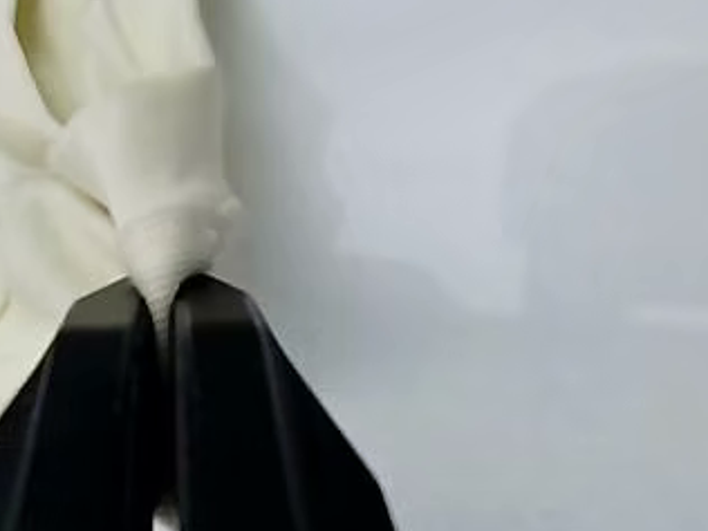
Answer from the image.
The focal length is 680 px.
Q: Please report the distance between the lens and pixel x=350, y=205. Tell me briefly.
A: From the lens, pixel x=350, y=205 is about 13.3 centimeters away.
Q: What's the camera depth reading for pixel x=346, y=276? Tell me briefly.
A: The depth of pixel x=346, y=276 is 12.8 centimeters.
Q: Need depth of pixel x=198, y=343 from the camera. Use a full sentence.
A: The distance between the camera and pixel x=198, y=343 comes out to 7.0 centimeters.
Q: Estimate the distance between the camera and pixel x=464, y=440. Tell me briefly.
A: Along the camera's viewing axis, pixel x=464, y=440 is 11.9 centimeters out.
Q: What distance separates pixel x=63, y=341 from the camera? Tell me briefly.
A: The distance from the camera to pixel x=63, y=341 is 6.8 centimeters.
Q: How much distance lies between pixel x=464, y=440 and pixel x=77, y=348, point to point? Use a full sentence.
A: Measured point to point, pixel x=464, y=440 and pixel x=77, y=348 are 7.3 centimeters apart.
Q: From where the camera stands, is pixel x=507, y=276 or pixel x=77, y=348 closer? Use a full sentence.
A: In this photo, of pixel x=507, y=276 and pixel x=77, y=348, the one closer to the camera is pixel x=77, y=348.
